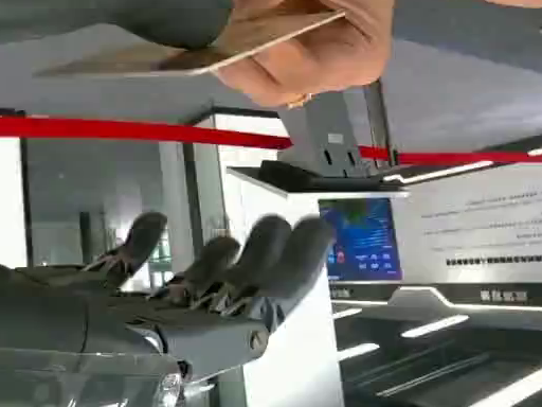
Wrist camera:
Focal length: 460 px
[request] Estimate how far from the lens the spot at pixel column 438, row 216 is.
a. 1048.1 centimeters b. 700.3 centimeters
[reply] b
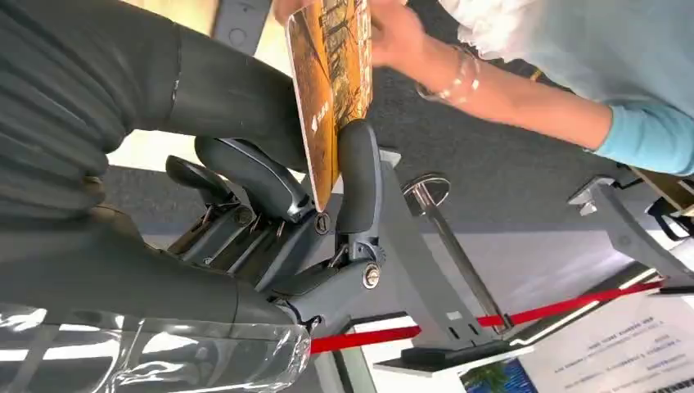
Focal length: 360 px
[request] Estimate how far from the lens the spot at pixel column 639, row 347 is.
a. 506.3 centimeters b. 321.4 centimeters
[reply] a
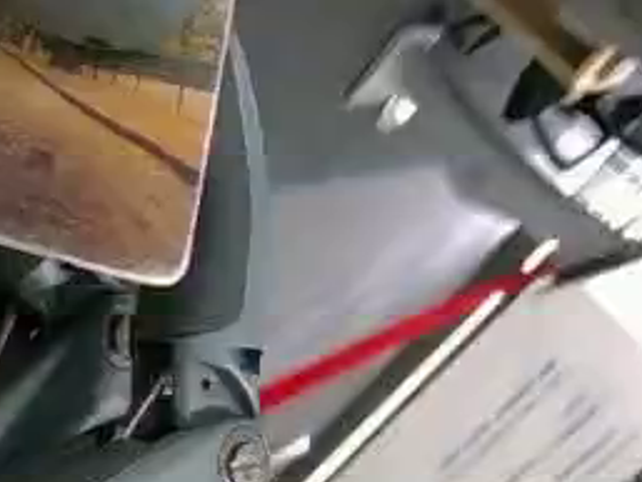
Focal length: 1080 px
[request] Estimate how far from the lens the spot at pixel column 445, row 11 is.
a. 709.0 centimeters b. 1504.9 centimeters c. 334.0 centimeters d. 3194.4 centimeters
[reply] c
